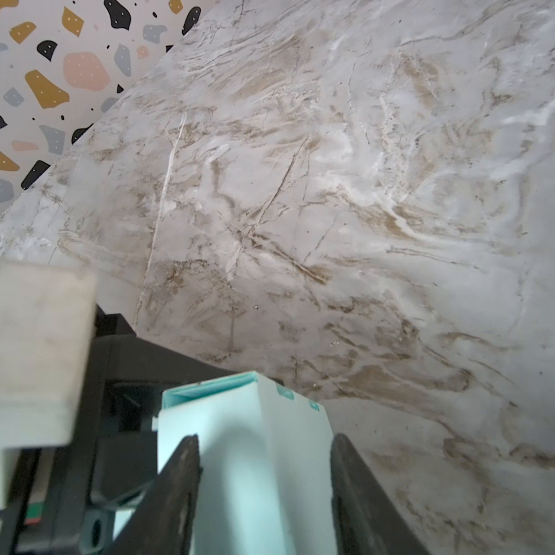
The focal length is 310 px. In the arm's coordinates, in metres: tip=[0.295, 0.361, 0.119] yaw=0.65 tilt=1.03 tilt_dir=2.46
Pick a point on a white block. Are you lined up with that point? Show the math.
White block: at (21, 359)
Going straight down, the gripper lands at: (329, 455)
Error right in the image: about -0.026 m
Error up in the image: about 0.014 m
Image right, in the arm's axes = (cos(yaw), sin(yaw)) = (cos(0.65), sin(0.65)) = (0.796, 0.605)
Image up, in the arm's axes = (-sin(yaw), cos(yaw)) = (-0.605, 0.796)
Move = error right * image right + error up * image up = -0.026 * (0.796, 0.605) + 0.014 * (-0.605, 0.796) = (-0.029, -0.005) m
Target = tip + move = (0.295, 0.361) + (-0.029, -0.005) = (0.266, 0.356) m
Distance to move = sqrt((-0.029)^2 + (-0.005)^2) = 0.029 m
Lined up (within 0.02 m)? 0.029 >= 0.02, so no
